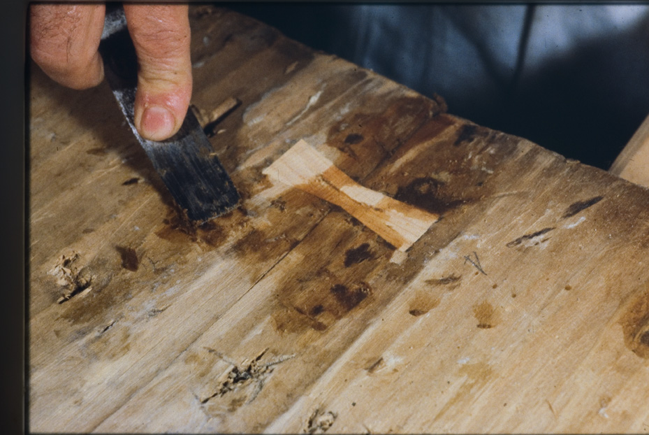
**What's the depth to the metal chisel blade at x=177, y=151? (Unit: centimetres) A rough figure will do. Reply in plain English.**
About 23 centimetres from the camera.

